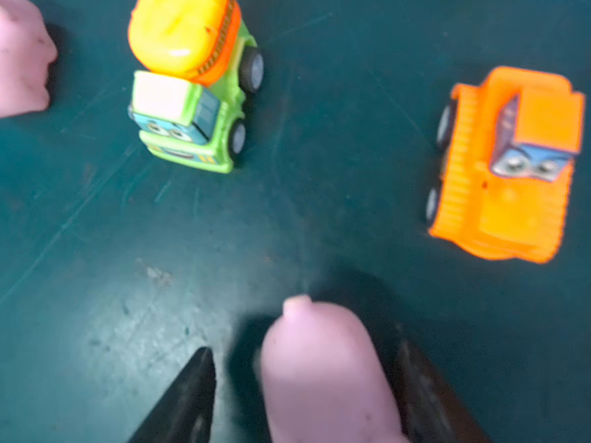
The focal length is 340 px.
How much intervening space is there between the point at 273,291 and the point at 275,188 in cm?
3.0

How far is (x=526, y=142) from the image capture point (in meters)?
0.07

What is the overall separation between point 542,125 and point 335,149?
0.06m

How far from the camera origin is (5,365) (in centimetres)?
12.5

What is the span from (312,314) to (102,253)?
0.08 m

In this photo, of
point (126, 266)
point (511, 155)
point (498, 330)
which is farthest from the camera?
point (126, 266)

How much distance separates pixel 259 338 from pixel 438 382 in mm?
51

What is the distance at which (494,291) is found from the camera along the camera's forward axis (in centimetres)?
9.9

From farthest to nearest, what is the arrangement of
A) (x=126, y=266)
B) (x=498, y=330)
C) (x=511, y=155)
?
(x=126, y=266) → (x=498, y=330) → (x=511, y=155)

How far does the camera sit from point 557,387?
0.10m

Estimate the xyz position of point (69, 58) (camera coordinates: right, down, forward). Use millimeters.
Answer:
(-90, -61, 128)

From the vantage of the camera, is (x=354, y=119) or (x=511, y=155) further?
(x=354, y=119)

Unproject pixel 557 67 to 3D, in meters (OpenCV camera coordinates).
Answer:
(0.081, -0.044, 0.098)

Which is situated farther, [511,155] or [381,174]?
[381,174]

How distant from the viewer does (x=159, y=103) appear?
0.288ft

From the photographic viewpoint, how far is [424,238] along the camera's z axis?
0.10 m

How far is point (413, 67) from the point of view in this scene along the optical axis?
0.345 feet

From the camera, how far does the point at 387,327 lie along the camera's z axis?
0.10 meters

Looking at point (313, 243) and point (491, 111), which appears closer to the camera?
point (491, 111)

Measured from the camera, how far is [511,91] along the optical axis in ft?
0.26

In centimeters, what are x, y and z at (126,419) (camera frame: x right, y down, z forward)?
(-5.3, 5.7, 11.6)

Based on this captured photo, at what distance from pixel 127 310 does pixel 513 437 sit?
0.386ft

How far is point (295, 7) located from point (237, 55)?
34 millimetres
